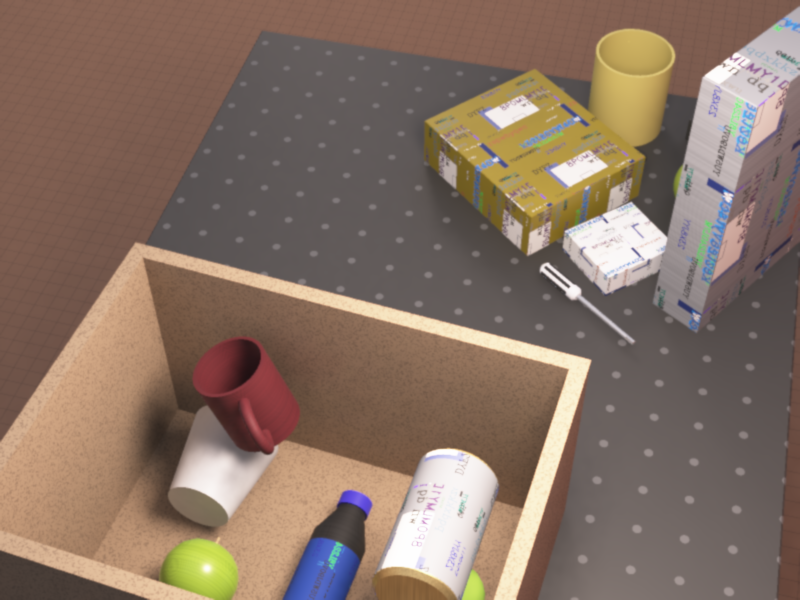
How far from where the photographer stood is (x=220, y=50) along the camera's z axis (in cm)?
260.4

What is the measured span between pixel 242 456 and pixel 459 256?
0.377m

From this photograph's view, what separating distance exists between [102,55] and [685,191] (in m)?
1.719

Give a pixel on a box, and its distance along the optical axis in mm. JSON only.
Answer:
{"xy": [532, 160], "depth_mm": 1372}

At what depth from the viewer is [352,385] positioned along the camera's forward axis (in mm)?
1093

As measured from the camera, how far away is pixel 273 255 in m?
1.362

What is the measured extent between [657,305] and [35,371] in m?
1.143

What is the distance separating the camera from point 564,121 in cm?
141.5

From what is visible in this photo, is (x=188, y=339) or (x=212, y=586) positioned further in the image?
(x=188, y=339)

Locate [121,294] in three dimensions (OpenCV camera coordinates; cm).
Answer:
(-23.2, -0.5, 103.7)

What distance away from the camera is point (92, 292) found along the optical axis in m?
2.157

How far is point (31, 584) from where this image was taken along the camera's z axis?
35.46 inches

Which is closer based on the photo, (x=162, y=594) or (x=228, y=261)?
(x=162, y=594)

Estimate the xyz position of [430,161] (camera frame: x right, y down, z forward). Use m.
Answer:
(0.036, -0.161, 1.450)

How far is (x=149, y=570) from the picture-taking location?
1.105m

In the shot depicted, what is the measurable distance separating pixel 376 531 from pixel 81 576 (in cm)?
33.6

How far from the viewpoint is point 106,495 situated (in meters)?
1.108

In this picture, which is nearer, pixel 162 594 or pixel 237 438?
pixel 162 594
